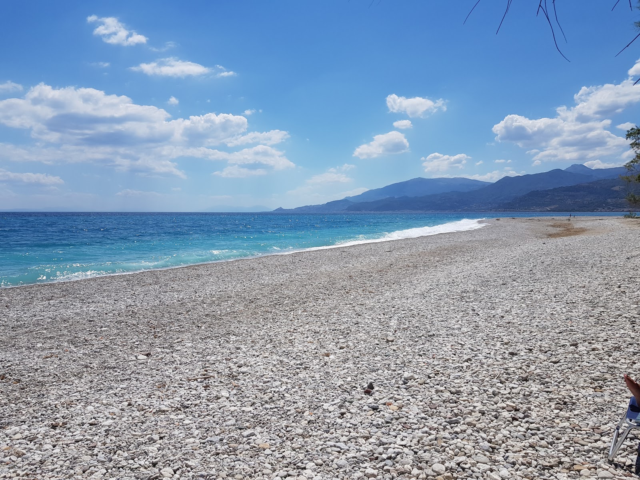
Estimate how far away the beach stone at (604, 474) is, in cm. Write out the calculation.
Edges: (596, 475), (614, 475)
Physical size ≈ 16.0 cm
Size in pixels = 614 - 596 = 18 px
Focal length ≈ 350 px
Depth = focal length · physical size / size in pixels = 350 · 16.0 / 18 = 311.1 cm
